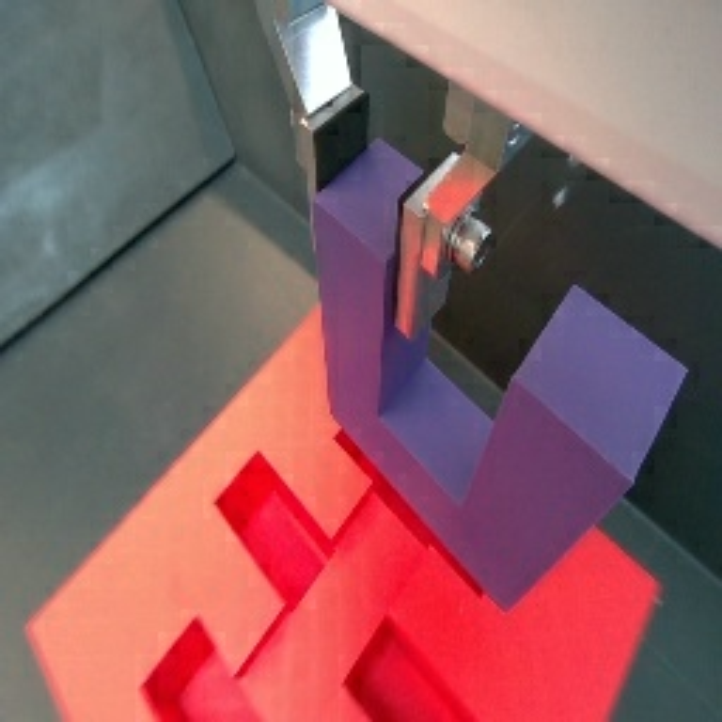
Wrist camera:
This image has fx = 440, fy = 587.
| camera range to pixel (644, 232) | 210 millimetres. |
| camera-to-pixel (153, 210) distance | 430 millimetres. |
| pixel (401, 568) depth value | 237 millimetres. |
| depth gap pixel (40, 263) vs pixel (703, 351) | 170 millimetres. |
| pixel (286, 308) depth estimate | 378 millimetres. |
